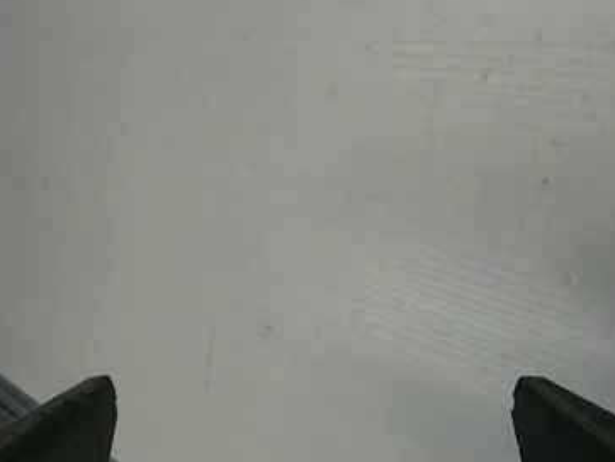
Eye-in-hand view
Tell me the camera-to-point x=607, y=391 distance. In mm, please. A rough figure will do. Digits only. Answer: 197
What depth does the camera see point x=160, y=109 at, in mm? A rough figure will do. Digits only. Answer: 336
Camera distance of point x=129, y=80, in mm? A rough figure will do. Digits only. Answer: 353
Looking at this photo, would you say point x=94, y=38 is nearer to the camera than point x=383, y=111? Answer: No.
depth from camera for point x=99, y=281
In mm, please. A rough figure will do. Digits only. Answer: 380
